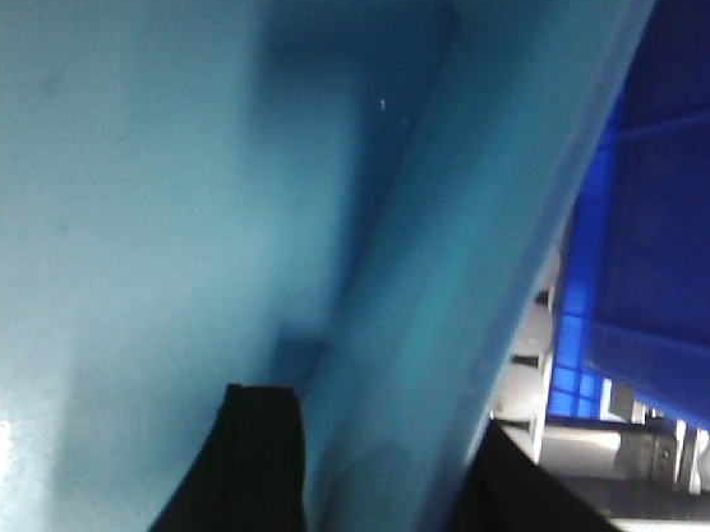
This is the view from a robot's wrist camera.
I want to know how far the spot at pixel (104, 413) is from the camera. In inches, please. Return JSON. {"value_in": 6.8}
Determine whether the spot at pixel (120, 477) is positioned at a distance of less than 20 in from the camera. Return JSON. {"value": true}
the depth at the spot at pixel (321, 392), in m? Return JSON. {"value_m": 0.172}
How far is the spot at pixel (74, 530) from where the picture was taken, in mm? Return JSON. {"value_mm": 176}
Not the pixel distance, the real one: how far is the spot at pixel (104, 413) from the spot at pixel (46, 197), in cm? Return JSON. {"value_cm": 6.0}
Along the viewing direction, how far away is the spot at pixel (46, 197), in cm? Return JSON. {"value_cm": 16.1}
